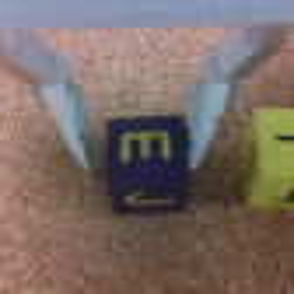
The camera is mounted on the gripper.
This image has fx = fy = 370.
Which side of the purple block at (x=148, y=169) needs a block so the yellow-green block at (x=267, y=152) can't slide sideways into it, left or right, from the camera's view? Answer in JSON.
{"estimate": "right"}
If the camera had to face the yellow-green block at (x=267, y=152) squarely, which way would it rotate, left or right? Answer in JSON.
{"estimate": "right"}
